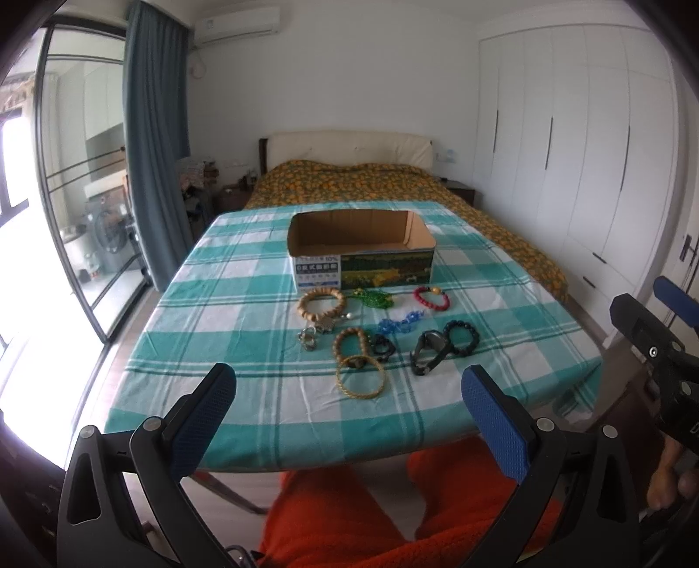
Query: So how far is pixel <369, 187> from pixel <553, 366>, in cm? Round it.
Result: approx. 213cm
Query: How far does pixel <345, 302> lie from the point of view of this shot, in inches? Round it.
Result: approx. 19in
